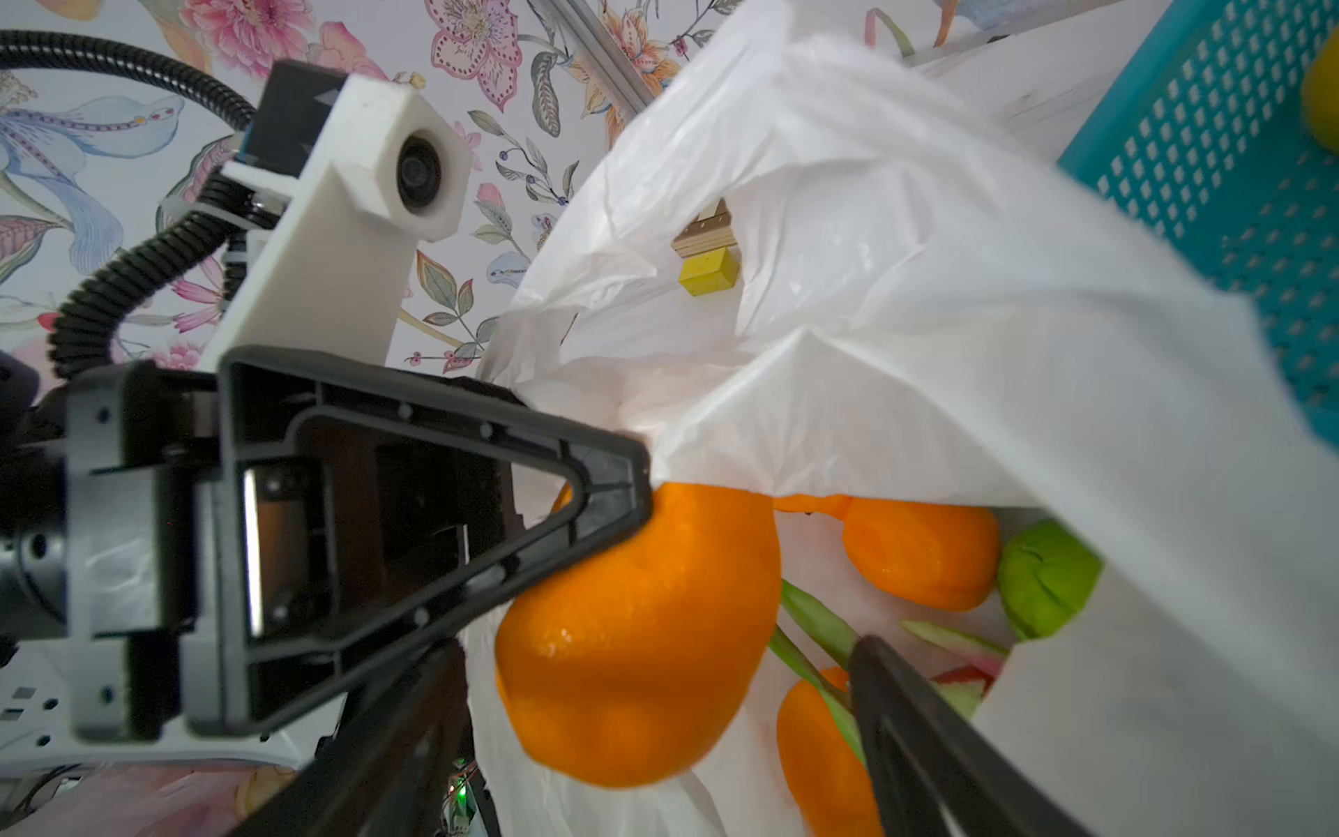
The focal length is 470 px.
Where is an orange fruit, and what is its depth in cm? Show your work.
Location: (634, 640)
Opposite edges: (595, 556), (726, 726)
Size in pixels = √((726 − 595)² + (726 − 556)²) = 215 px
True size ≈ 3.9 cm
Depth = focal length × true size / size in pixels = 470 × 3.9 / 215 = 8.5 cm
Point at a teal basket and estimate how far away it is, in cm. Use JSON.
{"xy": [1197, 149], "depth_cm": 24.3}
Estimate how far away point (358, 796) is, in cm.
6.3
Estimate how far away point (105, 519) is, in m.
0.083
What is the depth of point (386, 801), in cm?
7.3
